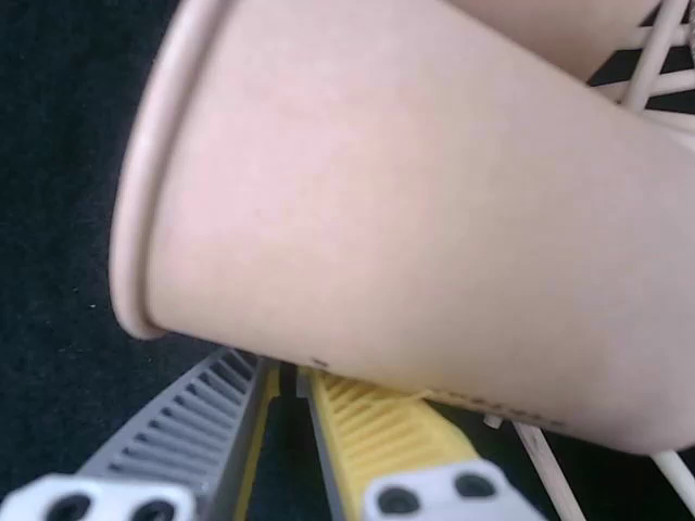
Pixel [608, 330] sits 8 centimetres from the camera.
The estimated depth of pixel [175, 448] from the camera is 8 centimetres.
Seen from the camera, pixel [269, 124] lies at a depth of 7 centimetres.
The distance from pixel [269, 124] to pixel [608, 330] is 6 centimetres.
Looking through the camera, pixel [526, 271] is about 8 centimetres away.
